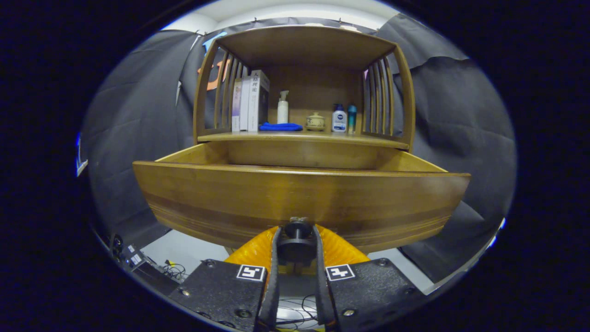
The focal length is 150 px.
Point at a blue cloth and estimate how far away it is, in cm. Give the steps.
Position in the image: (283, 127)
Edge pixels: (260, 126), (302, 126)
Size in the image = 302 - 260 = 42 px
Real size ~ 14.8 cm
Distance = focal length * real size / size in the image = 150 * 14.8 / 42 = 52.9 cm
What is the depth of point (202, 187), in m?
0.134
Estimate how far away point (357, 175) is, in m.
0.124
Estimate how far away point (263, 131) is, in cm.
44.1
